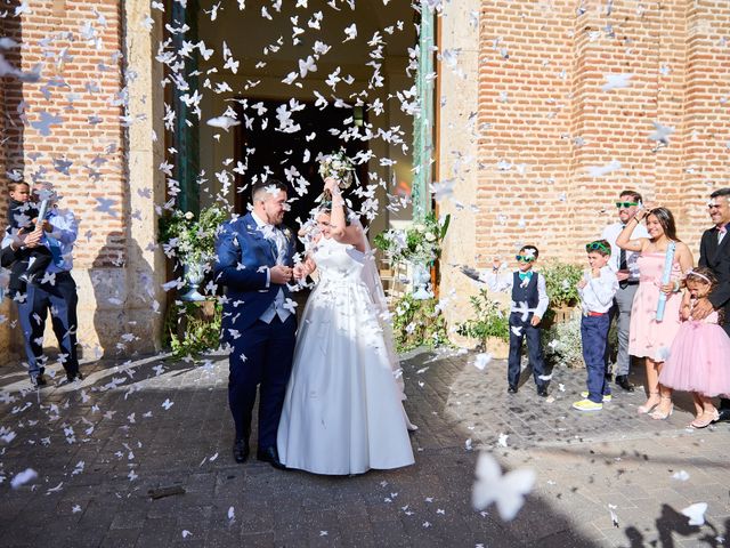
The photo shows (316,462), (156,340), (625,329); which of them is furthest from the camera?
(156,340)

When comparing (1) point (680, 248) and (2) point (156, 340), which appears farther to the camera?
(2) point (156, 340)

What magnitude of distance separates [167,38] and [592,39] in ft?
19.7

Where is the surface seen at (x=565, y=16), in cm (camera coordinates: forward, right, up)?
(802, 289, 371)

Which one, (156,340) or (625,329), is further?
(156,340)

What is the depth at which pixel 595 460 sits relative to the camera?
13.9ft

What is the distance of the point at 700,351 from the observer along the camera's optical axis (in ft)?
16.1

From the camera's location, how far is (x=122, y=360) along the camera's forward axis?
7129 mm

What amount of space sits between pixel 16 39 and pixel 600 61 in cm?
768

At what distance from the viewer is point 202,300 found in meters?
7.88

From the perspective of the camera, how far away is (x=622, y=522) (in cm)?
332

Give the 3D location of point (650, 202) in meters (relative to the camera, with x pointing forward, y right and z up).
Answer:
(8.05, 4.13, 1.03)

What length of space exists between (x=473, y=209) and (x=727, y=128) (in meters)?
3.85

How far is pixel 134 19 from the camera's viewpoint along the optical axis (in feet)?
23.7

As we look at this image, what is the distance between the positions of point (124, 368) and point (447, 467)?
14.3 feet

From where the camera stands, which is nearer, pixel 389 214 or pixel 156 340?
pixel 156 340

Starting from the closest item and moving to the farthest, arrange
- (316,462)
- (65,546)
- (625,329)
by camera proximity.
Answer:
(65,546) → (316,462) → (625,329)

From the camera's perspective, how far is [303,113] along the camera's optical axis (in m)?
14.4

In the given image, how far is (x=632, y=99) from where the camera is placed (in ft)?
26.1

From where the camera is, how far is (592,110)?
7.85m

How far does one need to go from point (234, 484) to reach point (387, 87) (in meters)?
10.0

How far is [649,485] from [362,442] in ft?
6.54

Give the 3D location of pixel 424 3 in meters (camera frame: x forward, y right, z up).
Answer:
(8.38, 0.90, 4.07)
